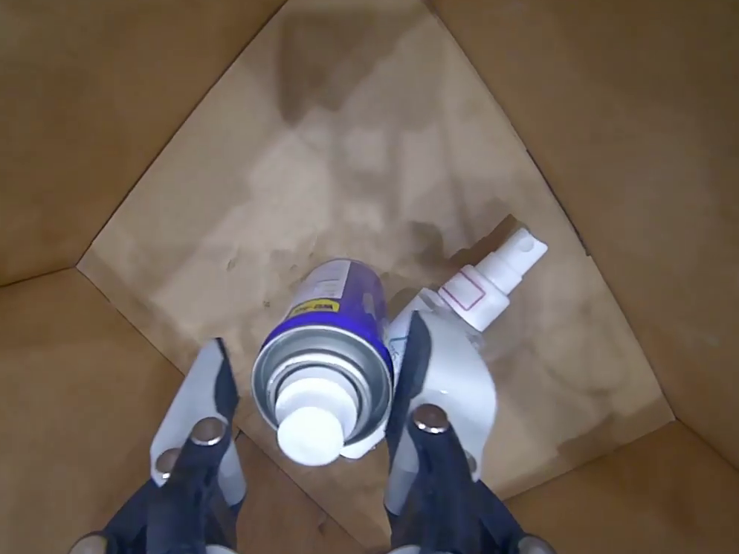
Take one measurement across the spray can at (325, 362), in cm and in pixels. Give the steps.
Physical size ≈ 4.0 cm
Edges: (253, 369), (389, 356)
Size in the image = √((389 - 253)² + (369 - 356)²) = 137 px
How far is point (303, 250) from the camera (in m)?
0.190
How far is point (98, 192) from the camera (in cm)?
16.6
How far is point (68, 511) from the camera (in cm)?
13.9
